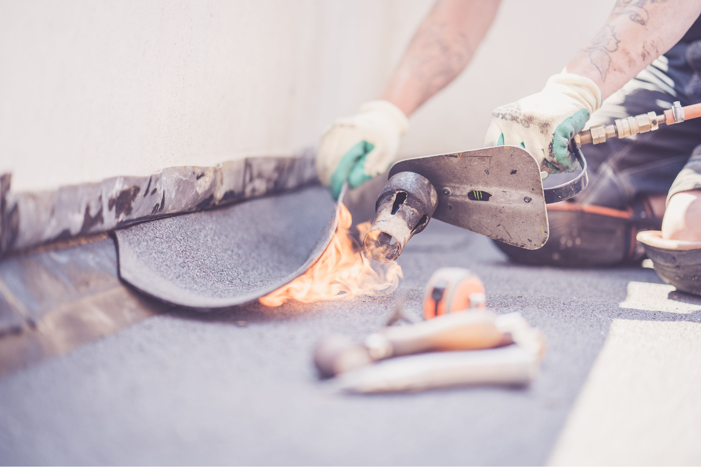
Measured in 3D, the distance from the work glove at (547, 120) to the tape measure at (453, 292) is 11 inches.
Seen from the camera, the work glove at (547, 120) lies at a depth of 33 inches.
Between the rolled roofing membrane at (229, 248) and the surface at (206, 120), the distance is 7 inches.
